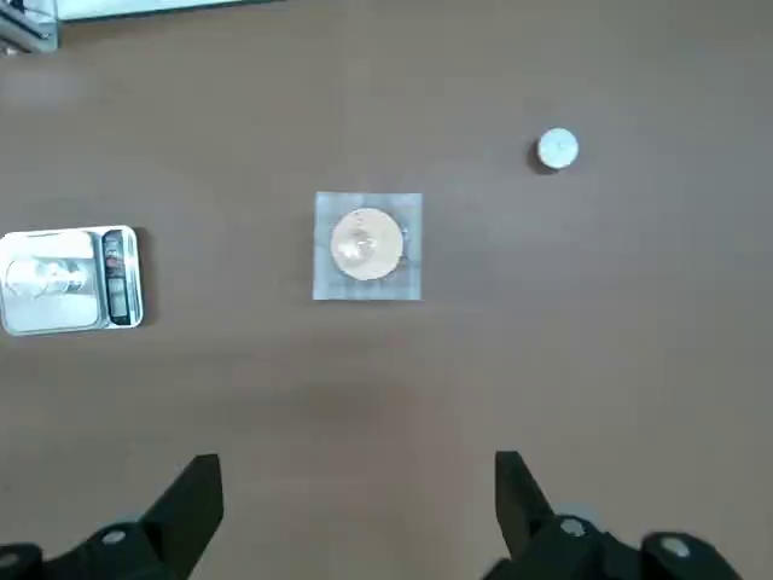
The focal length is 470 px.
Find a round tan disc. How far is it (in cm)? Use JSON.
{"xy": [366, 241], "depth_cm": 54.1}
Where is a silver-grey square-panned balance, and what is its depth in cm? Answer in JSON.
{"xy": [68, 280], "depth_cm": 66.2}
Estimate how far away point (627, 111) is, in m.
0.640
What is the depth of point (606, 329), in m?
0.660
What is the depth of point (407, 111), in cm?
65.8
